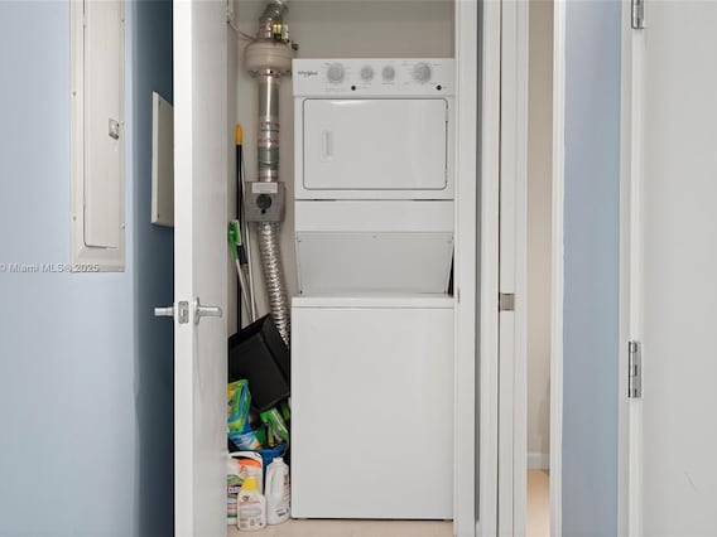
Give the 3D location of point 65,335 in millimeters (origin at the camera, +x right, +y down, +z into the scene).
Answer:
(-607, 140, 1504)

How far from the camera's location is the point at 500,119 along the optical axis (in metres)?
2.20

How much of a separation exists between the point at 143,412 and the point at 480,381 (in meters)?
1.04

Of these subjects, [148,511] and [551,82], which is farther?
[551,82]

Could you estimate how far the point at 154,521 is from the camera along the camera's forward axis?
221cm

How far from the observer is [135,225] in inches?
79.7

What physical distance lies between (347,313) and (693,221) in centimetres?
194

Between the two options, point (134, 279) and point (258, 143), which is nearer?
point (134, 279)

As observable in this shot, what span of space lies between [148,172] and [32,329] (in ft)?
2.85

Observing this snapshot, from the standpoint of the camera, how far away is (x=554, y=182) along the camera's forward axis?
1391 mm

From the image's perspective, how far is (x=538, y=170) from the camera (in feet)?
11.8

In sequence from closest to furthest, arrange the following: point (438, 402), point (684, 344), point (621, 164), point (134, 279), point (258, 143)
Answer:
point (684, 344), point (621, 164), point (134, 279), point (438, 402), point (258, 143)

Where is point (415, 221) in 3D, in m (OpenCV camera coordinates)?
(0.22, -0.18, 2.79)

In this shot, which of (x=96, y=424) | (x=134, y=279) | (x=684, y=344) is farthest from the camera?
(x=134, y=279)

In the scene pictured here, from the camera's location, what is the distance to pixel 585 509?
126 centimetres

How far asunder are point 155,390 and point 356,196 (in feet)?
3.49

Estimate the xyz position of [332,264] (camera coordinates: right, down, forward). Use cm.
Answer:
(-10, -2, 289)

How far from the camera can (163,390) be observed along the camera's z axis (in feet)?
7.62

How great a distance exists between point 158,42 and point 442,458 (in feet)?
5.70

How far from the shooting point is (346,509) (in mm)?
2732

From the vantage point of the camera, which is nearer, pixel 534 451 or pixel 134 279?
pixel 134 279

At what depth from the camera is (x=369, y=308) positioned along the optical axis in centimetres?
272

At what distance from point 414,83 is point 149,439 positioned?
5.24 feet
